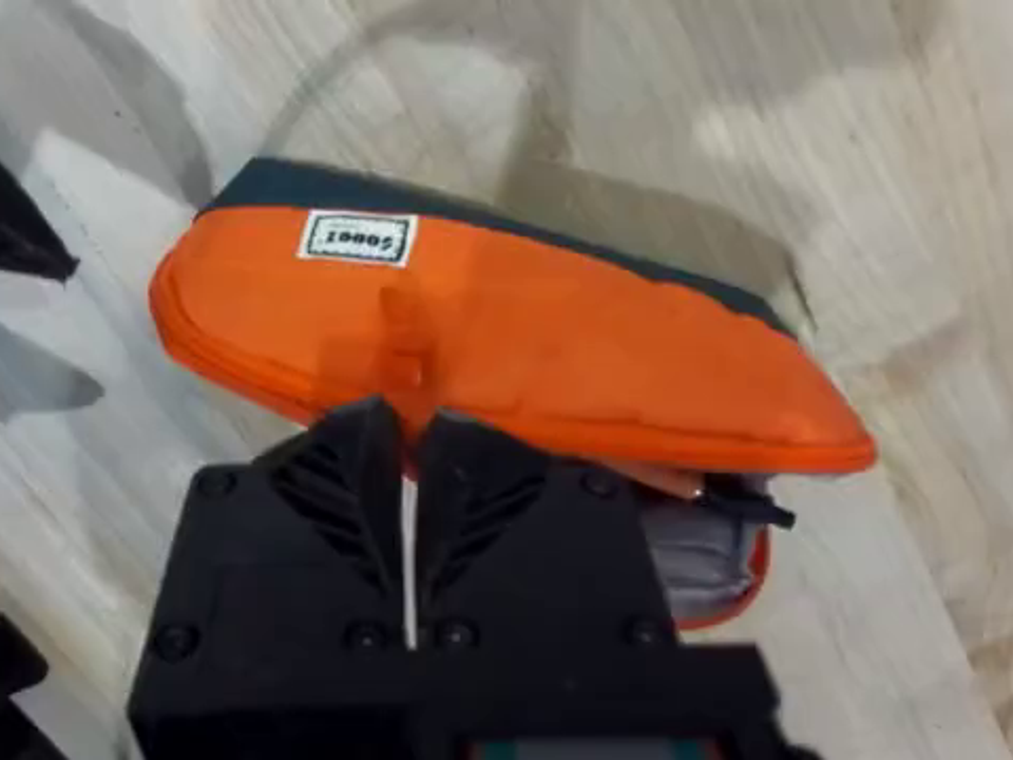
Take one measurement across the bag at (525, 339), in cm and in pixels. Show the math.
Actual span ≈ 22.1 cm
Opposite edges: (161, 262), (851, 408)
Span in pixels = √((851 − 161)² + (408 − 262)²) = 705 px
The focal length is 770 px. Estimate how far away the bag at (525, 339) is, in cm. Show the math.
Depth = focal length × actual span ÷ span in pixels = 770 × 22.1 ÷ 705 = 24.1 cm
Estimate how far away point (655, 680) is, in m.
0.095
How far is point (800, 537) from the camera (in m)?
0.321
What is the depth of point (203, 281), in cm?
24.3
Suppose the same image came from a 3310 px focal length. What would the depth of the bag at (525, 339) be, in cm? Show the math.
Depth = focal length × actual span ÷ span in pixels = 3310 × 22.1 ÷ 705 = 103.8 cm
